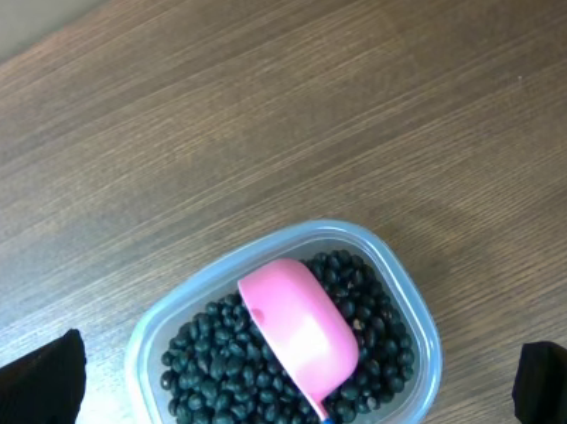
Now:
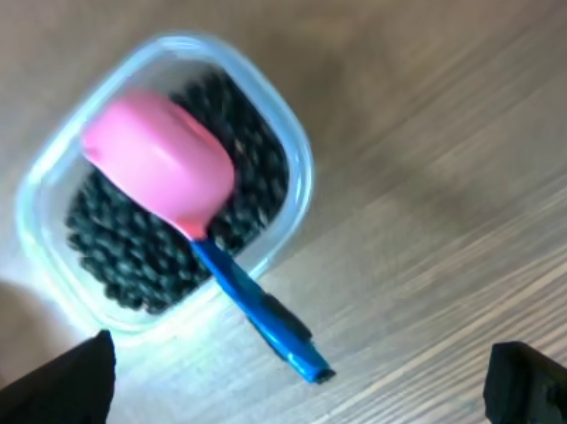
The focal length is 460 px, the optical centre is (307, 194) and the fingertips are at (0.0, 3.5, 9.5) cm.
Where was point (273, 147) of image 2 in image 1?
[393, 335]
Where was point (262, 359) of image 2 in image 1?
out of view
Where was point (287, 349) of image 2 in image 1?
out of view
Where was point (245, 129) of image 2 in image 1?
[366, 311]
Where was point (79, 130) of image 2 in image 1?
[220, 277]
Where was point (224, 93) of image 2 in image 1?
[355, 274]
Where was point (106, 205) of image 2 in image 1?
[216, 352]
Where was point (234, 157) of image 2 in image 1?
[357, 339]
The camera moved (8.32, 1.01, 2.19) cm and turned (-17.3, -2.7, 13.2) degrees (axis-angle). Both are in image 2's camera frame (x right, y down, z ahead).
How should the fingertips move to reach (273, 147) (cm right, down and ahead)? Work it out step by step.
In image 1: (393, 335)
Lens distortion: small
Corrected for the turn = (393, 335) rotated by (17.3, 2.7, -13.2) degrees = (425, 169)
Shift in x = 425 - 273 = 152 px
Pixels from centre = 425 - 307 = 118 px
Depth = (focal length × move right - pixels from centre × move ahead) / shift = (460 × 8.32 - 118 × 2.19) / 152 = (3827.2 - 258.42) / 152 = 3568.78 / 152 = 23.5 cm
Right of the camera = (x - centre x) × depth / focal length = (273 - 307) × 23.5 / 460 = -1.7 cm
Down from the camera = (y - centre y) × depth / focal length = (147 - 194) × 23.5 / 460 = -2.4 cm
From the fingertips = (right, down, depth) - fingertips = (-1.7, -2.4, 23.5) - (0.0, 3.5, 9.5) = (-1.7, -5.9, 14.0) cm
Would closing now pinch that exact spot? no
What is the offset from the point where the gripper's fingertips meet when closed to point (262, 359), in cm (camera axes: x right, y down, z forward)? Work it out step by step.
In image 1: out of view, so can't triangulate
Estimated depth ≈ 29.7 cm
Right of the camera = (x - centre x) × depth / focal length = (262 - 307) × 29.7 / 460 = -2.9 cm
Down from the camera = (y - centre y) × depth / focal length = (359 - 194) × 29.7 / 460 = 10.7 cm
From the fingertips = (right, down, depth) - fingertips = (-2.9, 10.7, 29.7) - (0.0, 3.5, 9.5) = (-2.9, 7.2, 20.2) cm
Would closing now pinch that exact spot? no
